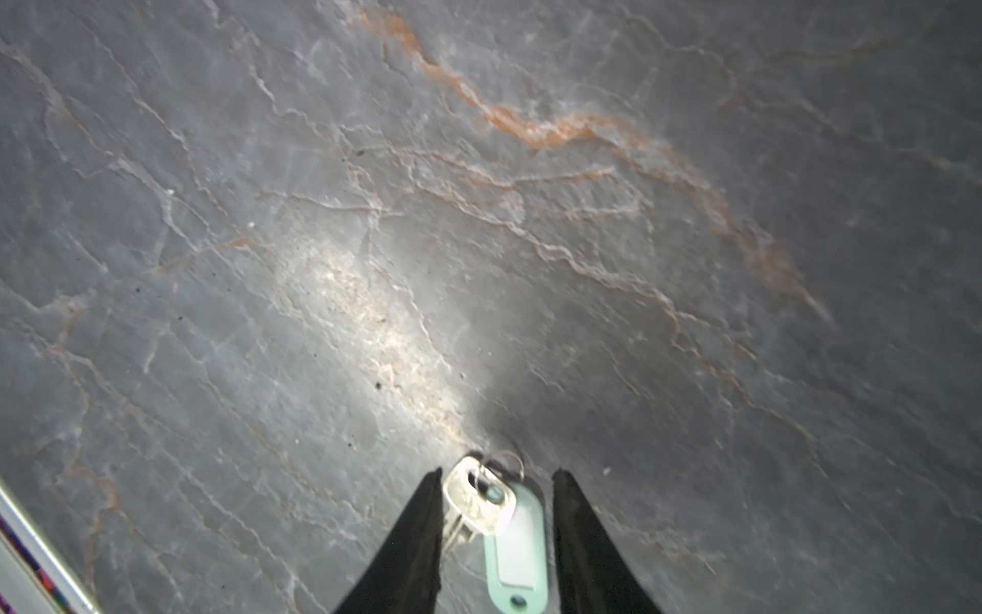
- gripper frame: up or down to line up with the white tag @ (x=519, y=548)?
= down
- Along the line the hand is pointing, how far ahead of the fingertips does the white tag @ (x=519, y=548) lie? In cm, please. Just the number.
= 1.0
